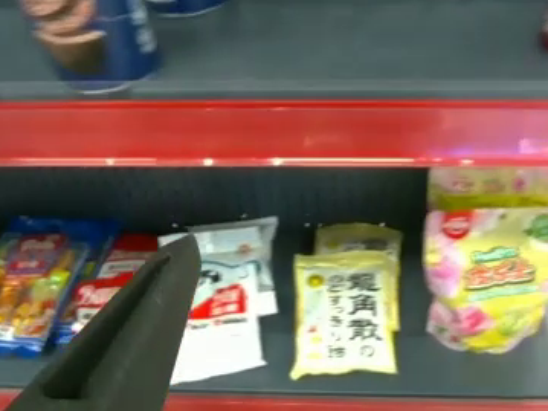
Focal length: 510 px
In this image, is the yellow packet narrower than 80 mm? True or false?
false
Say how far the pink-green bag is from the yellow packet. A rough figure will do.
It comes to 200 mm.
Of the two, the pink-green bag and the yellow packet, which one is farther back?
Farther: the yellow packet
